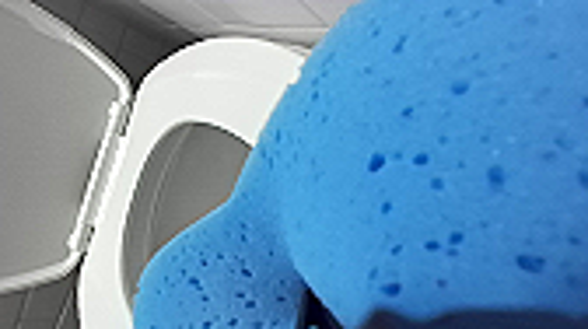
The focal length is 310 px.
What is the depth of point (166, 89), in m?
0.359
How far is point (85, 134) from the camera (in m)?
0.411
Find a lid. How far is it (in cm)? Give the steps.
Pixel: (64, 85)
Edge pixels: (64, 26), (64, 271)
Span in the image = 271 - 26 = 245 px
Actual span: about 31.9 cm
Depth = focal length * actual span / span in the image = 310 * 31.9 / 245 = 40.4 cm
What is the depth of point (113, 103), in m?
0.419
